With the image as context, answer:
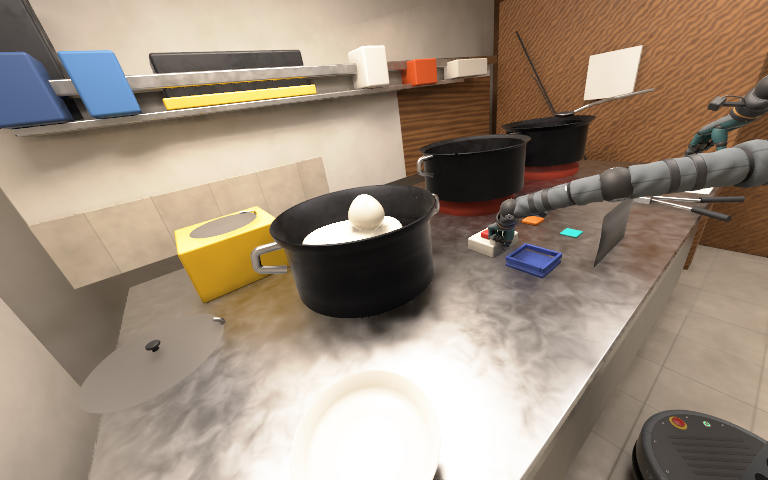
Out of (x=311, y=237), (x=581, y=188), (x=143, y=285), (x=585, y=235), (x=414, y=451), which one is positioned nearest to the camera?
(x=414, y=451)

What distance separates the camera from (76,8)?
1.306 m

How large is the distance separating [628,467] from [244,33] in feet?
9.509

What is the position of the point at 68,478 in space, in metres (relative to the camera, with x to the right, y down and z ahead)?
(-1.194, 0.902, 1.059)

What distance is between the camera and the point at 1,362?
1.005m

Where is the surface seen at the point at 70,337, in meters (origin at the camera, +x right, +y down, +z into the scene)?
(-1.783, 0.554, 1.592)

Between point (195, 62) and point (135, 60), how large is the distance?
1.568 feet

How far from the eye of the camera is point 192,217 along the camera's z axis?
148.7 cm

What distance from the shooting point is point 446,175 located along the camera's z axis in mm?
1368

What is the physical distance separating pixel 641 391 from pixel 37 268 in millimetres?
3109

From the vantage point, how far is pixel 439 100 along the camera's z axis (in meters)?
2.317

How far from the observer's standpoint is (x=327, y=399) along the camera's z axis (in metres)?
0.575

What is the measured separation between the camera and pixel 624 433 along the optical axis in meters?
1.223

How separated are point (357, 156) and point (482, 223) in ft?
3.484

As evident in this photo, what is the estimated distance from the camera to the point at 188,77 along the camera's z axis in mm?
1283

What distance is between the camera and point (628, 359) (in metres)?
1.309

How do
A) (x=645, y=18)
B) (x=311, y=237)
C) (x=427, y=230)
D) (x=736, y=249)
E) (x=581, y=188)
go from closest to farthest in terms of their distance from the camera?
(x=581, y=188) → (x=427, y=230) → (x=311, y=237) → (x=645, y=18) → (x=736, y=249)

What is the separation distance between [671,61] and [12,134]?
343.0 centimetres

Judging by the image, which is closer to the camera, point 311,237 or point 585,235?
point 311,237

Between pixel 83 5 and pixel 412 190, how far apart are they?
178.6cm

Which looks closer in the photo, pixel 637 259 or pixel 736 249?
pixel 637 259

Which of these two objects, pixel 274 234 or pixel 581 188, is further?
pixel 274 234

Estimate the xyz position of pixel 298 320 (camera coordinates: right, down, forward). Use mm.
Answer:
(-271, 255, 887)
